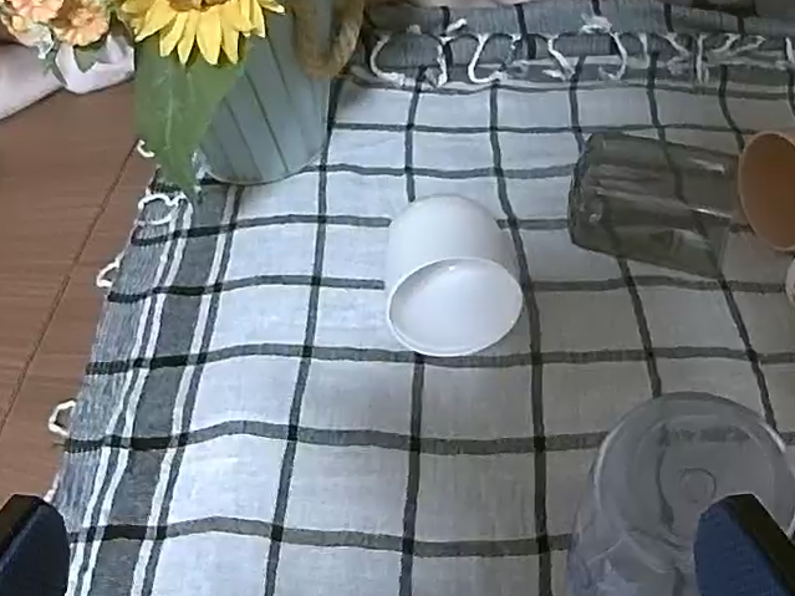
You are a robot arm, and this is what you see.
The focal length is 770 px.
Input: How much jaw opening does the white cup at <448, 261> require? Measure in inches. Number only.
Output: 2.5
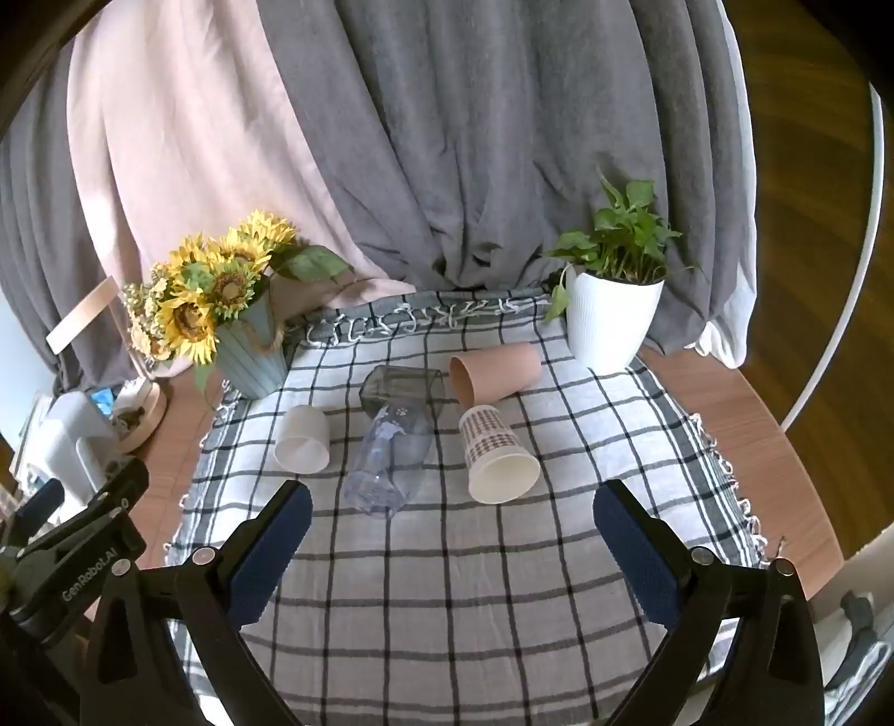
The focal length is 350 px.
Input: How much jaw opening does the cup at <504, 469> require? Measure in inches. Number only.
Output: 2.3
